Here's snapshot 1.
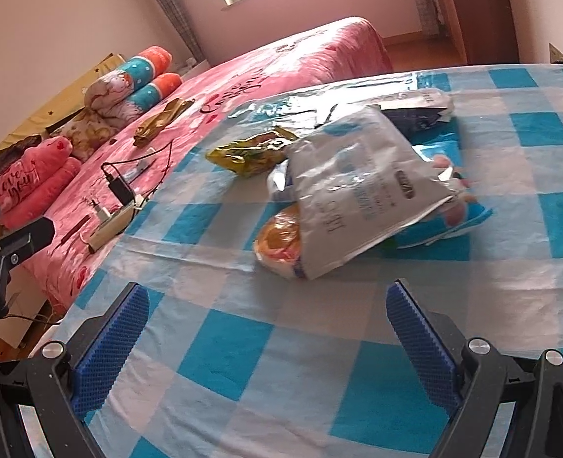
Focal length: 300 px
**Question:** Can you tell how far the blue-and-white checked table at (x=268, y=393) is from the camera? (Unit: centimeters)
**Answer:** 15.6cm

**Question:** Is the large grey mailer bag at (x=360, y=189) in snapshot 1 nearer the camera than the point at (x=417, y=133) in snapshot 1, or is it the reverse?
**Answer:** the large grey mailer bag at (x=360, y=189) in snapshot 1

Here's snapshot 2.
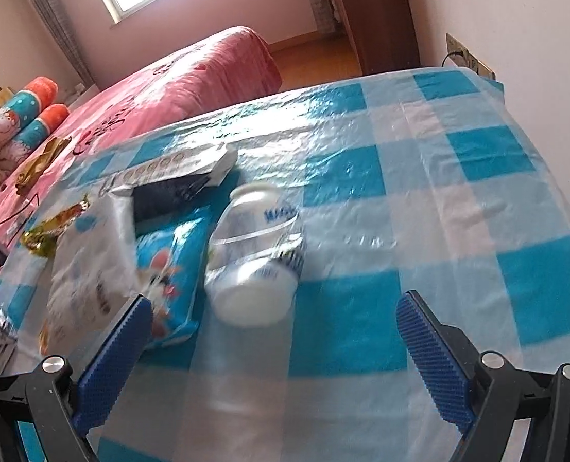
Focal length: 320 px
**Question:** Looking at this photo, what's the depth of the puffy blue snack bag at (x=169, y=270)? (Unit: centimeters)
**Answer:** 17.1cm

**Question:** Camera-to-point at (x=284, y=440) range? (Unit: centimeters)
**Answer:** 12.3cm

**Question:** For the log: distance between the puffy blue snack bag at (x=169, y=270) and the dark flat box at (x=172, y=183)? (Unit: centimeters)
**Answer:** 9.1cm

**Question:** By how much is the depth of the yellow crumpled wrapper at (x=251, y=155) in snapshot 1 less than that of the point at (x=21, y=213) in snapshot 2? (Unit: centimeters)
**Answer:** 46.9cm

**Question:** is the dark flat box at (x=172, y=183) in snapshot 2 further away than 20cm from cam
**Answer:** yep

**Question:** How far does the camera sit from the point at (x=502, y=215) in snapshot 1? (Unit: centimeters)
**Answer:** 16.3cm

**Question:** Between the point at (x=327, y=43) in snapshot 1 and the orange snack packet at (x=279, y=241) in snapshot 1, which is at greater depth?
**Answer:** the point at (x=327, y=43) in snapshot 1

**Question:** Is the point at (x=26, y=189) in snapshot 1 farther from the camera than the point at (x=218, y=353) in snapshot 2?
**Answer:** yep

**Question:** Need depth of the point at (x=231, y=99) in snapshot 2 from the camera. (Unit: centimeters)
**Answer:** 109.3cm

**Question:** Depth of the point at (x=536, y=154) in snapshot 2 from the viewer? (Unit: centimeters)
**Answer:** 17.3cm

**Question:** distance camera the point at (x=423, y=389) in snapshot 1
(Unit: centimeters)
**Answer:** 12.4cm

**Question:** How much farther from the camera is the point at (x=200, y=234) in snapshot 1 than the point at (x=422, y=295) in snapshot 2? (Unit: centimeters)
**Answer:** 13.9cm

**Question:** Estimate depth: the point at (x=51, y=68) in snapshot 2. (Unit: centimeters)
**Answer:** 214.5cm

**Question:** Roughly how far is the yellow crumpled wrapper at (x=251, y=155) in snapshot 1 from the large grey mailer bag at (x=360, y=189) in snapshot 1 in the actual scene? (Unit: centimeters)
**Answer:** 15.4cm

